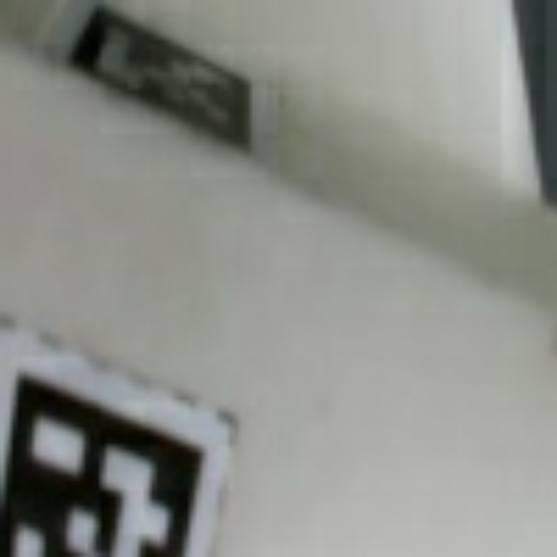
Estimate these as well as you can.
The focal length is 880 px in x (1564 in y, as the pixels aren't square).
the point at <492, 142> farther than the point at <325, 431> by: 26 mm
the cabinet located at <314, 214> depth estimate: 89 mm
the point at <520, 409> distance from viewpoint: 94 mm
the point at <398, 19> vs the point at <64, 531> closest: the point at <64, 531>
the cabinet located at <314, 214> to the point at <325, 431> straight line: 14 mm
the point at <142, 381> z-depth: 92 mm
